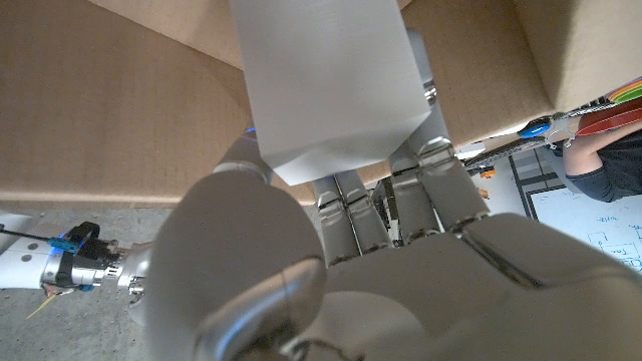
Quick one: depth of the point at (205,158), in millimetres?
Around 192 millimetres.
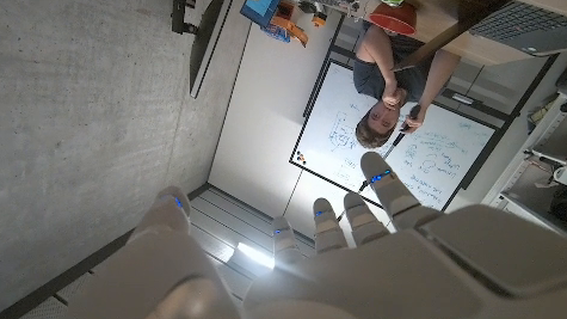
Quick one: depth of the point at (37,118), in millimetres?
Around 939 millimetres.
